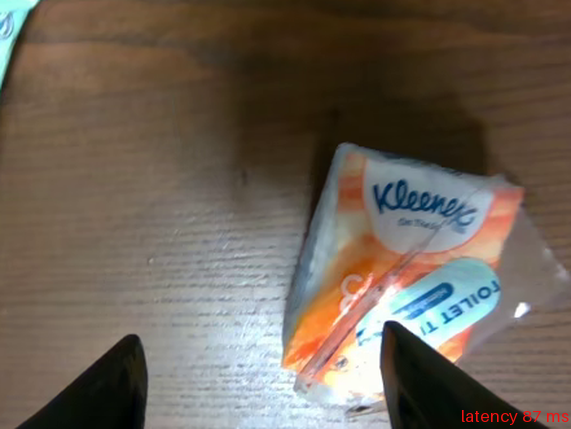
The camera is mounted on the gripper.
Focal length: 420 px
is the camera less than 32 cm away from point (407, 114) Yes
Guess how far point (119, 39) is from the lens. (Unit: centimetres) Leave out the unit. 14
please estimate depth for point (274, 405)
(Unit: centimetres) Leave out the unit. 17
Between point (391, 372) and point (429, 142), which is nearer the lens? point (391, 372)
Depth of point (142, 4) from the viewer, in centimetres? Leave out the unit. 14
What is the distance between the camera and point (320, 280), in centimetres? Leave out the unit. 12
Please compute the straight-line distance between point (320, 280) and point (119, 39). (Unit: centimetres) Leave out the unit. 11
